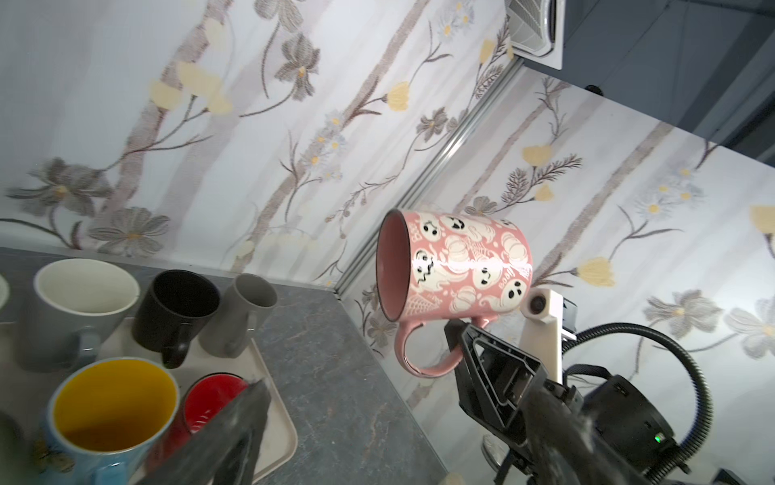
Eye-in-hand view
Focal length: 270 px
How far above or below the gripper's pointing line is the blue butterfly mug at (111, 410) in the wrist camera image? 158 millimeters down
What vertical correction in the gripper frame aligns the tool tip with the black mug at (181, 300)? 169 millimeters down
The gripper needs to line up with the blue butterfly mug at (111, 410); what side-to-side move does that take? 264 millimeters left
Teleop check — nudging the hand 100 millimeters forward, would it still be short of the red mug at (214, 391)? Yes
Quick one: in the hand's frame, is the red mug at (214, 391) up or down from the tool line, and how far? 213 millimeters down
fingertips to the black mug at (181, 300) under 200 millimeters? No
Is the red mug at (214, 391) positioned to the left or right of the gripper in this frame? Left
